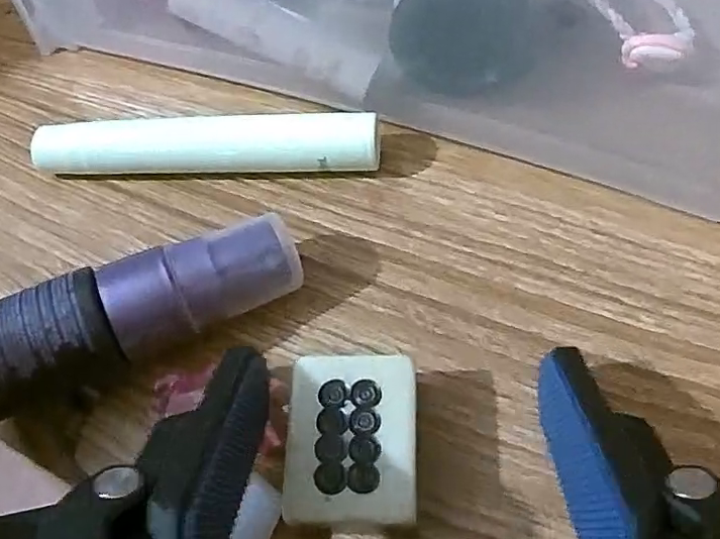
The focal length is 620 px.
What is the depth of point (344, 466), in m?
0.105
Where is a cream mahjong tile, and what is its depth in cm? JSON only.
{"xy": [352, 440], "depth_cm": 10.8}
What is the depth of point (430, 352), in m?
0.136
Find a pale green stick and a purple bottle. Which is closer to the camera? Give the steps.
Pale green stick: pixel (209, 143), depth ≈ 16.3 cm
Purple bottle: pixel (108, 322), depth ≈ 12.4 cm
Compare the depths: 12.4 < 16.3
Answer: purple bottle
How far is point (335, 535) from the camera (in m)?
0.112
